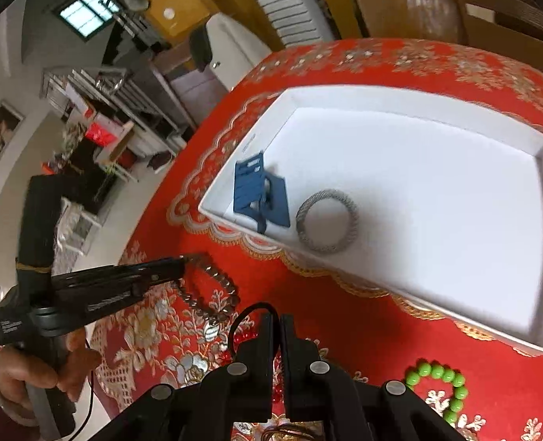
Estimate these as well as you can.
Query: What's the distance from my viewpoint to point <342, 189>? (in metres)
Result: Its depth is about 0.214 m.
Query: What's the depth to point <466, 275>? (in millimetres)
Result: Looks like 131 mm.
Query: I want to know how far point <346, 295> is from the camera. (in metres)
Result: Somewhere near 0.168 m.
